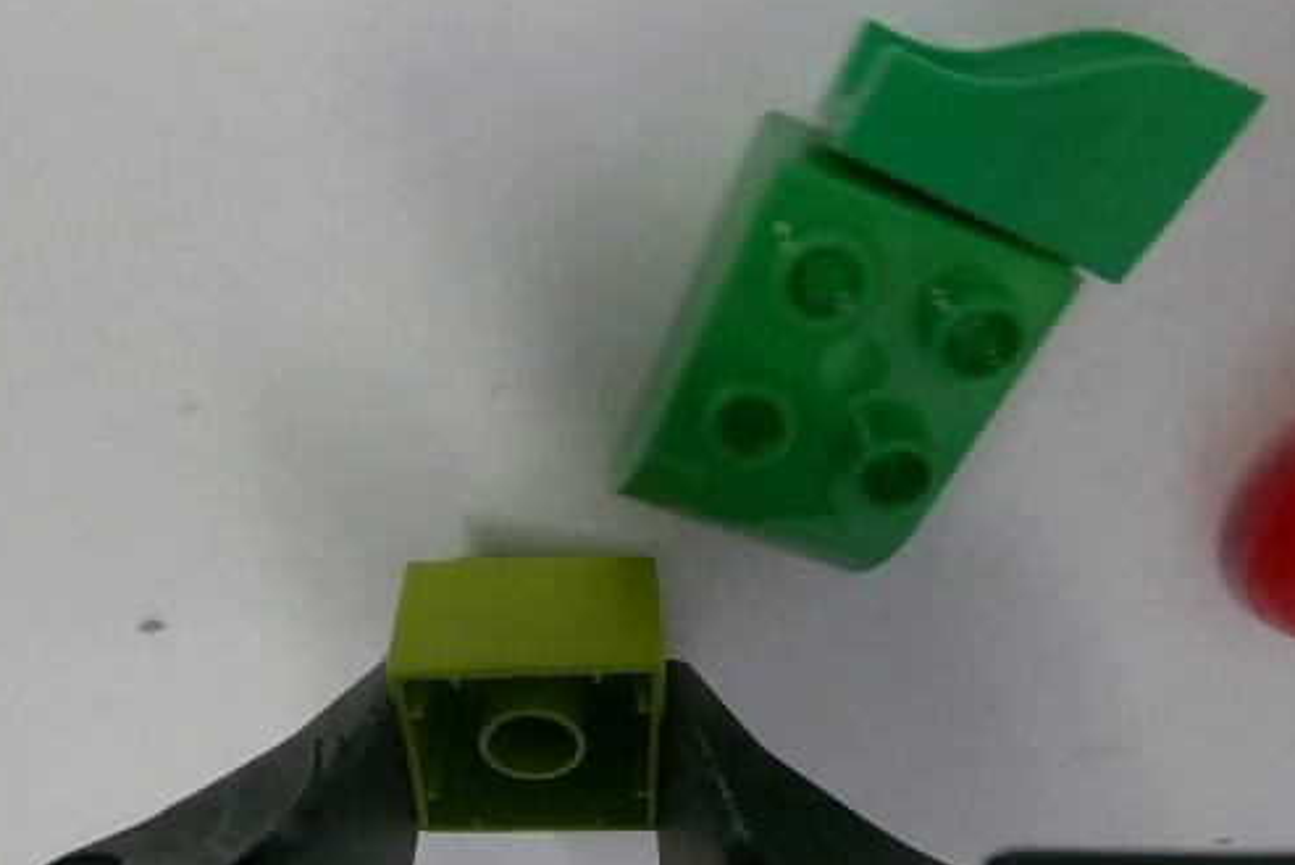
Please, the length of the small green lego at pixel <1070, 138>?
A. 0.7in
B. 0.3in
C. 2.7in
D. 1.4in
D. 1.4in
